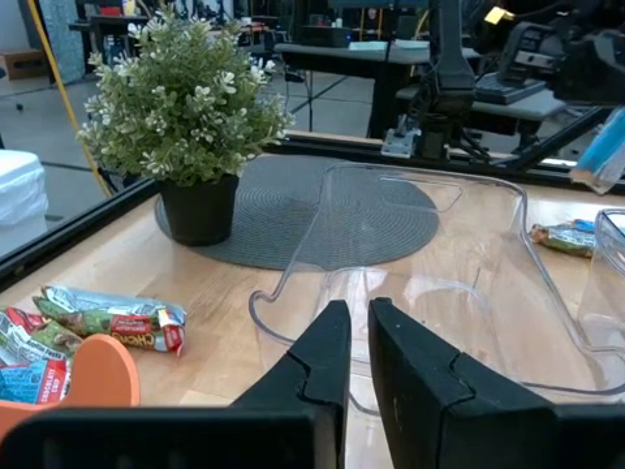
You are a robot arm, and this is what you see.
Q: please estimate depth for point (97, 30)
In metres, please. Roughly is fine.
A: 4.49 m
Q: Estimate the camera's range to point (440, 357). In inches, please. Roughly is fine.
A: 3 in
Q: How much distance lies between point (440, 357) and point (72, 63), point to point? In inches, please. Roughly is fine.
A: 227 in
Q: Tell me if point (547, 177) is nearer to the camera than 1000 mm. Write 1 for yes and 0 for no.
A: 1
